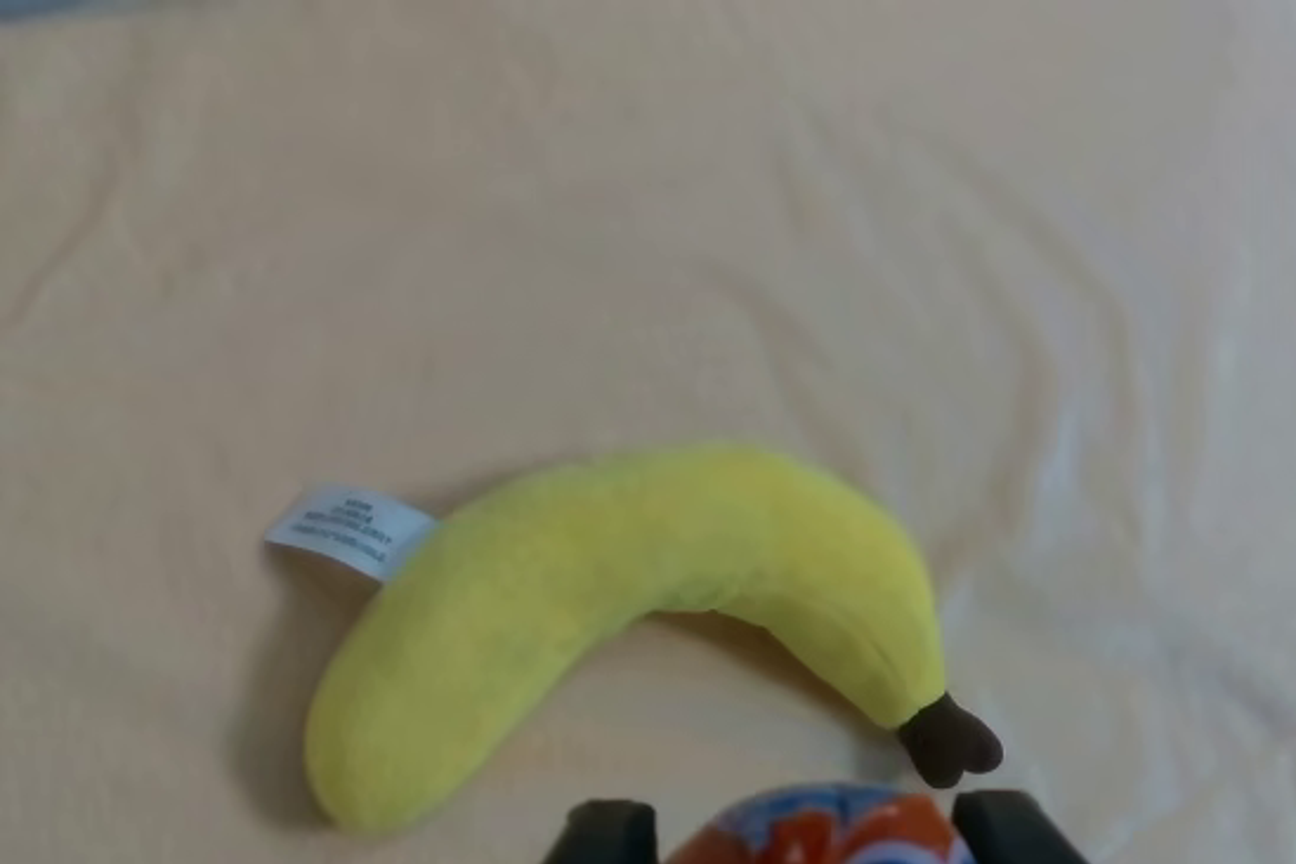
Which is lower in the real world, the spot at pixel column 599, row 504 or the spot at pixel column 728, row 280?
The spot at pixel column 728, row 280.
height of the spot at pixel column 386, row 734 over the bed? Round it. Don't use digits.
Three centimetres.
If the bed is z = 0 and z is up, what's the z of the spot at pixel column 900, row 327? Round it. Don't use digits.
Zero centimetres.
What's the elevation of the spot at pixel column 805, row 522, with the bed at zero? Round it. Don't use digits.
Five centimetres.
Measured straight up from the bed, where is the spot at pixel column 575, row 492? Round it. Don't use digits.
Four centimetres.
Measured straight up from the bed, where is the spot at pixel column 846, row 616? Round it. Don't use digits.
Four centimetres.
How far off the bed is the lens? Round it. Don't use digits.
Thirty-four centimetres.
